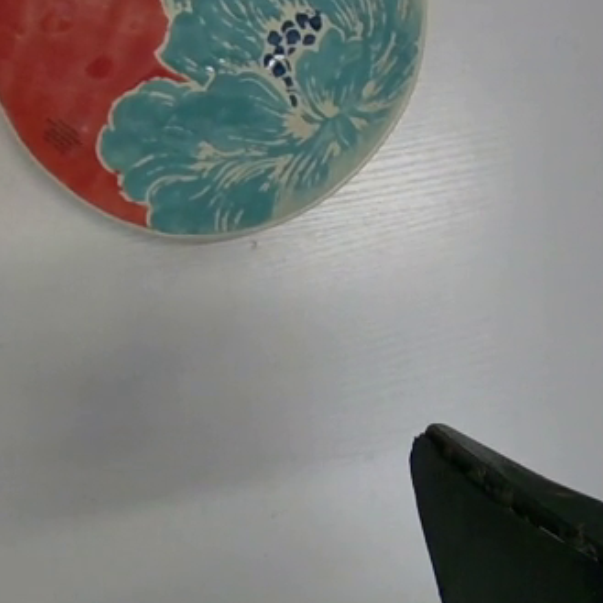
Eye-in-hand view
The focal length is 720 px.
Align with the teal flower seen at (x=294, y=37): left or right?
right

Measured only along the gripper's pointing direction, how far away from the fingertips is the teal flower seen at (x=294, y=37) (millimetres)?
254 mm

